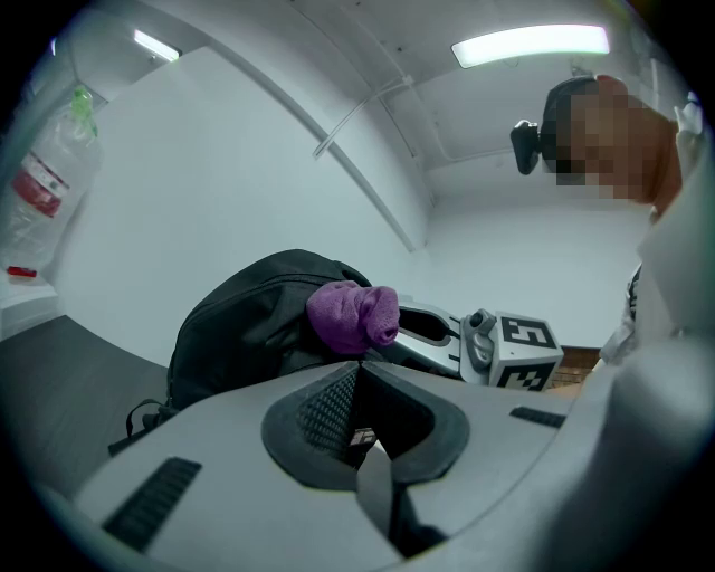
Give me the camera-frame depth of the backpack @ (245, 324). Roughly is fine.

Approximately 0.14 meters

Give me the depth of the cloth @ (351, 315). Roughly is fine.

Approximately 0.14 meters

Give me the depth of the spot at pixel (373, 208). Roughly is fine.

Approximately 1.24 meters

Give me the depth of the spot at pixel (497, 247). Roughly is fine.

Approximately 1.30 meters

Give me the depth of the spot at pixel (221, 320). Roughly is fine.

Approximately 0.14 meters

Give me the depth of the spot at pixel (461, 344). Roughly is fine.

Approximately 0.15 meters

